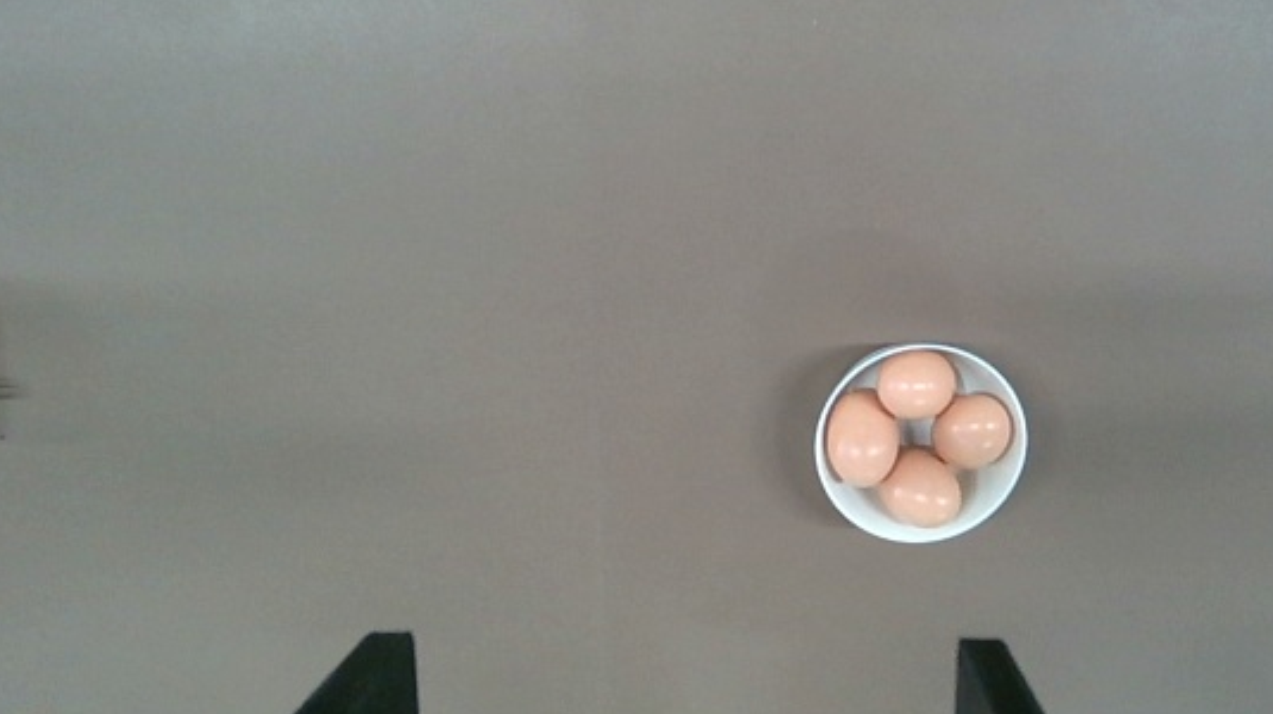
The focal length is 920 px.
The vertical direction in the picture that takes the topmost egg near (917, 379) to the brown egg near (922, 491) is down.
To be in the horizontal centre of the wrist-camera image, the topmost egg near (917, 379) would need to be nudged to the left.
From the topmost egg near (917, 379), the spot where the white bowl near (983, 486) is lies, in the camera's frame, 1.7 inches right, 2.5 inches down and 0.9 inches forward.
